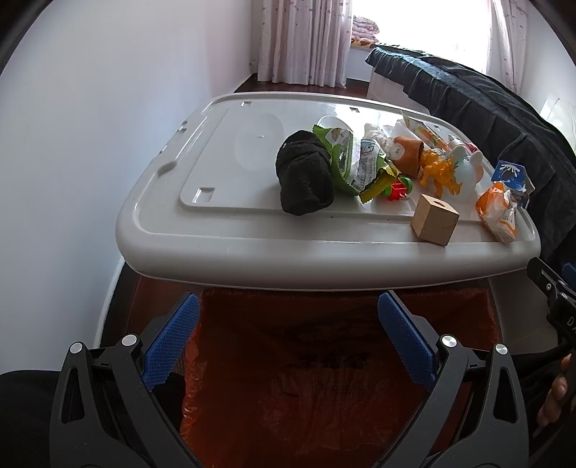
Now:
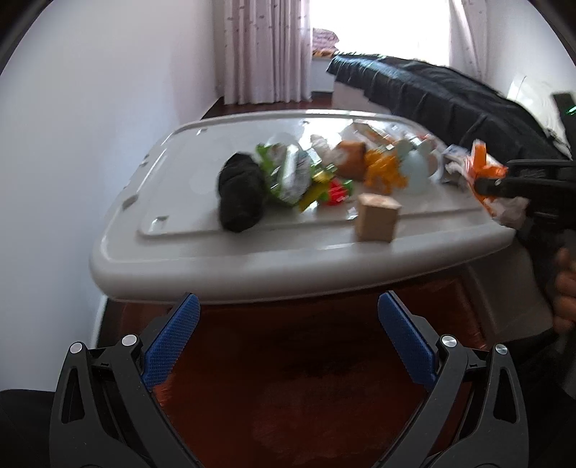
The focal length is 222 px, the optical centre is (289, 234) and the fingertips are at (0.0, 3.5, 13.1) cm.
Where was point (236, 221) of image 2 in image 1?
[303, 204]
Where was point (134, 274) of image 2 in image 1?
[174, 250]
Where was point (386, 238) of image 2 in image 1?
[443, 241]
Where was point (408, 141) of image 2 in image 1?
[463, 148]
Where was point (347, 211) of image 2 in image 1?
[403, 209]
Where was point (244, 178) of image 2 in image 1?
[314, 158]
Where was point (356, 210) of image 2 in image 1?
[411, 209]
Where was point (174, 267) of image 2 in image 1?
[221, 247]
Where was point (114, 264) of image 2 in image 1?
[148, 236]
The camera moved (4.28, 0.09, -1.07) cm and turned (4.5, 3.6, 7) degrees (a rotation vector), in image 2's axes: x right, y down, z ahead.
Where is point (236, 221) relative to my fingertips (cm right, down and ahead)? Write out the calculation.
Same point in image 1: (303, 204)
Lens distortion: small
With the camera's turn undone = (303, 204) rotated by (-4.5, -3.6, -7) degrees = (286, 221)
Disparity in x = 286 - 236 = 50 px
Pixels from centre = 286 - 289 = -3 px
Depth = (focal length · move right - pixels from centre · move ahead) / disparity = (222 · 4.28 - (-3) · (-1.07)) / 50 = (950.16 - 3.21) / 50 = 946.95 / 50 = 18.9 cm
Right of the camera = (x - centre x) · depth / focal length = (236 - 289) · 18.9 / 222 = -4.5 cm
Down from the camera = (y - centre y) · depth / focal length = (221 - 234) · 18.9 / 222 = -1.1 cm
Offset = (right, down, depth) - fingertips = (-4.5, -1.1, 18.9) - (0.0, 3.5, 13.1) = (-4.5, -4.6, 5.8) cm
Between the fingers? no
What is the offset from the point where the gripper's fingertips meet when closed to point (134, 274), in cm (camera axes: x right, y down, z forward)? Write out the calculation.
Same point in image 1: (174, 250)
Lens distortion: too large to triangulate
Depth ≈ 17.1 cm
Right of the camera ≈ -14.8 cm
Down from the camera ≈ 3.7 cm
Offset = (right, down, depth) - fingertips = (-14.8, 3.7, 17.1) - (0.0, 3.5, 13.1) = (-14.8, 0.2, 4.0) cm
Between the fingers? no
